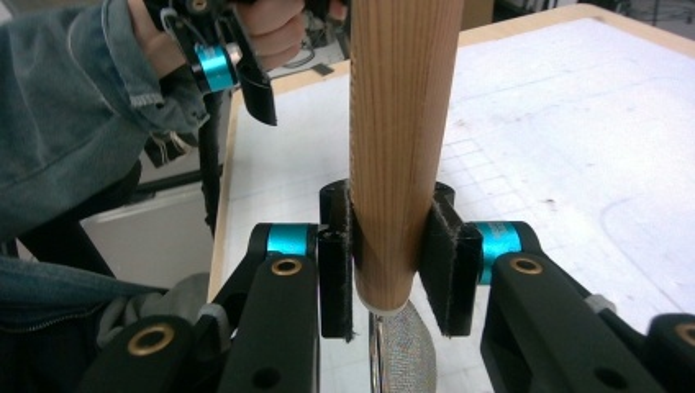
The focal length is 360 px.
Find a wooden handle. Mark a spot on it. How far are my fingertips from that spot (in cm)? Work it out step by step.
Where the fingertips would meet: at (376, 222), depth ≈ 11.2 cm
Wooden handle: at (404, 28), depth ≈ 6.4 cm
Forward = object depth - fingertip depth = 6.4 - 11.2 = -4.8 cm
Right of the fingertips ≈ 0.1 cm
Down from the fingertips ≈ -3.9 cm
Straight-line distance = √(forward² + right² + down²) = √((-4.8)² + 0.1² + (-3.9)²) = 6.2 cm
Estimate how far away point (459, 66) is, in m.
0.459
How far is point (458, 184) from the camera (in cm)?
30.1
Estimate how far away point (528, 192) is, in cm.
28.0
